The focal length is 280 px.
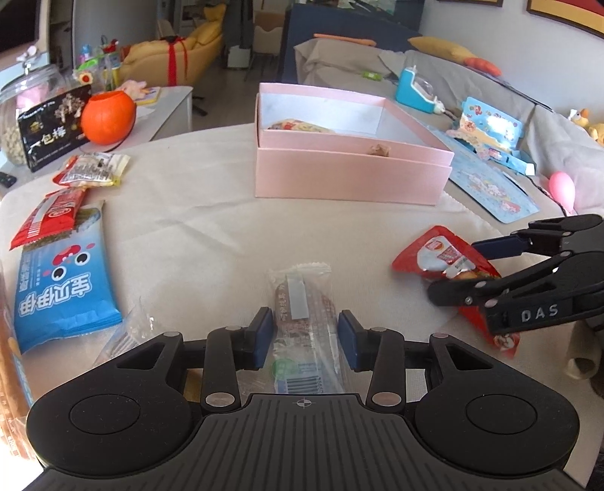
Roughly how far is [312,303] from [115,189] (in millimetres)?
235

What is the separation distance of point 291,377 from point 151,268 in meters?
0.124

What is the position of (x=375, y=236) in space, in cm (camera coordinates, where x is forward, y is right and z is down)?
(23.8, 6.2, -1.1)

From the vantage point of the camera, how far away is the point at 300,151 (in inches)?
8.93

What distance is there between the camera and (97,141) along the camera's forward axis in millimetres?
525

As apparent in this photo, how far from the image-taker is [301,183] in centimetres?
25.0

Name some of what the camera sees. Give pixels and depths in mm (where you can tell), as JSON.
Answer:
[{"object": "small yellow-edged packet", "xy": [92, 170], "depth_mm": 217}, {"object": "red packet", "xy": [49, 215]}, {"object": "orange pumpkin pot", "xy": [107, 117], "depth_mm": 494}, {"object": "red pouch", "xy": [433, 253], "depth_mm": 203}, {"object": "clear-wrapped brown snack bar", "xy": [302, 298]}, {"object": "blue packet", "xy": [63, 291], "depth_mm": 136}]

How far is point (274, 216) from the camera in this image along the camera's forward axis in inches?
9.34

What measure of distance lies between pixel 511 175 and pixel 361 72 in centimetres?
124.9

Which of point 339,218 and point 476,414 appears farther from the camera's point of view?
point 339,218

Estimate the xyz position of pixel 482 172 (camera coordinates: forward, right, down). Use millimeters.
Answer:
(606, 463, -199)

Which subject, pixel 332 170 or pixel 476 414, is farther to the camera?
pixel 332 170

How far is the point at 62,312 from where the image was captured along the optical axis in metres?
0.127

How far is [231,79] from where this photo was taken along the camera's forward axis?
2.799 metres

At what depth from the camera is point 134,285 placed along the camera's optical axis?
167 millimetres

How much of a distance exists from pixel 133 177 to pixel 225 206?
0.401 feet

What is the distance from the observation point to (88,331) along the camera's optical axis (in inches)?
5.16

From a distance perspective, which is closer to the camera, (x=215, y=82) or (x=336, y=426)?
(x=336, y=426)
